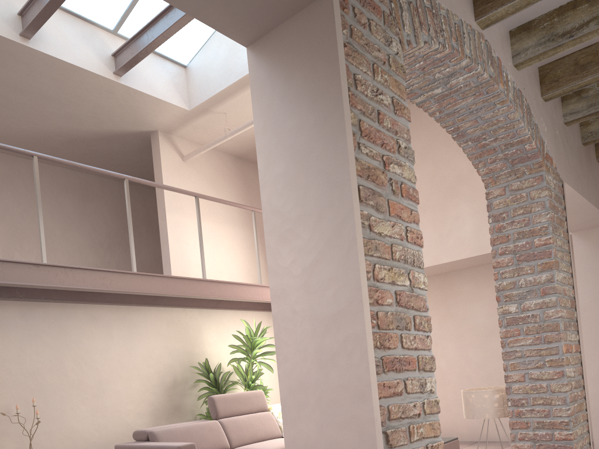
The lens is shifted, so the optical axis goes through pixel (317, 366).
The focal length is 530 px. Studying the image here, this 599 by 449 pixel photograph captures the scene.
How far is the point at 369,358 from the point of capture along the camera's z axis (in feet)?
5.32

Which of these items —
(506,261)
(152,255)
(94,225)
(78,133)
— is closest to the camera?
(506,261)

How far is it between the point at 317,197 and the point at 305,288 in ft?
0.97

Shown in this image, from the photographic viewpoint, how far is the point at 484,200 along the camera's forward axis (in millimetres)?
5970

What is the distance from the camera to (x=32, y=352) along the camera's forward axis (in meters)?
5.09

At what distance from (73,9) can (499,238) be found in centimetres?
465

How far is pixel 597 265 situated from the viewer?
5.21m

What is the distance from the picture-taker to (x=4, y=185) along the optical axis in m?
6.75

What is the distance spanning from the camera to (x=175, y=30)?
15.9 feet

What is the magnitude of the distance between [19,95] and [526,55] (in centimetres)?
510

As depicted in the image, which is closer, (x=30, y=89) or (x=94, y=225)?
(x=30, y=89)

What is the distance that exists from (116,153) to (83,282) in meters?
3.13

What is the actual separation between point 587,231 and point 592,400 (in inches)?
66.1

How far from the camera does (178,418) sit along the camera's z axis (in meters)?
6.30

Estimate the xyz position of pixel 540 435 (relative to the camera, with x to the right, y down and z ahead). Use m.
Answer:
(1.45, 0.45, 3.46)

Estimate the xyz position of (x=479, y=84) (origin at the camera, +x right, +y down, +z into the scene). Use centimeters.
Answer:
(84, -146, 275)

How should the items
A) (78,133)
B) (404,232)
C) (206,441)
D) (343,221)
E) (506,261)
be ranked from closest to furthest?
(343,221)
(404,232)
(506,261)
(206,441)
(78,133)

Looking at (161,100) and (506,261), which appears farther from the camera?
(161,100)

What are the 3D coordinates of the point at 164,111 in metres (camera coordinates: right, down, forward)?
(-1.77, -2.94, 6.12)

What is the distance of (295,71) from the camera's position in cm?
174

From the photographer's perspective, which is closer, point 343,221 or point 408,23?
point 343,221

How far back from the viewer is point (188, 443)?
4.43 meters

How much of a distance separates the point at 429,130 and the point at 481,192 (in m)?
1.05
